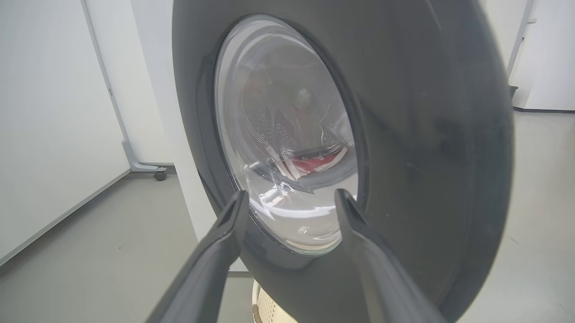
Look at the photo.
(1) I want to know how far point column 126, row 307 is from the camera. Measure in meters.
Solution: ~0.472 meters.
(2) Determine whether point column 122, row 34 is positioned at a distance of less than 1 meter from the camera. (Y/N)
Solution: Y.
